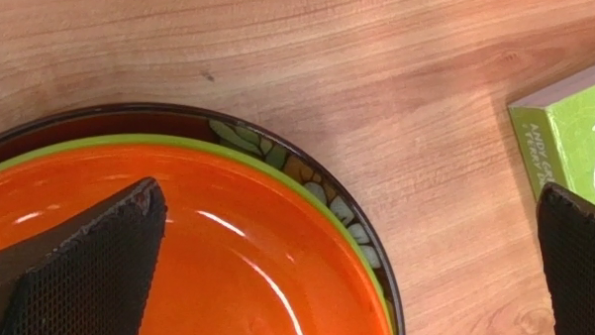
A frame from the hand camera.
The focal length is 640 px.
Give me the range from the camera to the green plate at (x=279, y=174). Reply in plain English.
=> The depth is 181mm.
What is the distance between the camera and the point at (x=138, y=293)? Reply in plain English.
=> Approximately 138mm.
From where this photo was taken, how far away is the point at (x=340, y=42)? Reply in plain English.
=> I'd estimate 210mm.
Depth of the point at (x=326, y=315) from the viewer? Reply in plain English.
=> The point at (x=326, y=315) sits about 196mm away.
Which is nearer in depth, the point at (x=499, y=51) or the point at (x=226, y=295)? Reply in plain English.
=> the point at (x=226, y=295)
